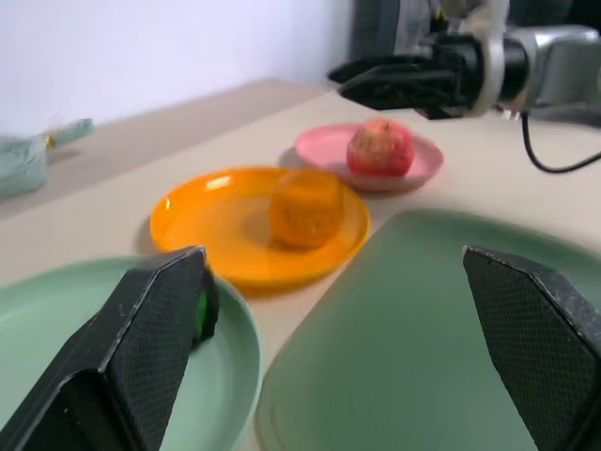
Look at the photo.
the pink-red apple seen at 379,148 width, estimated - 8 cm
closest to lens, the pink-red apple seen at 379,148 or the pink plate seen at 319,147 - the pink-red apple
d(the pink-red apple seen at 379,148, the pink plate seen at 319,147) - 13 cm
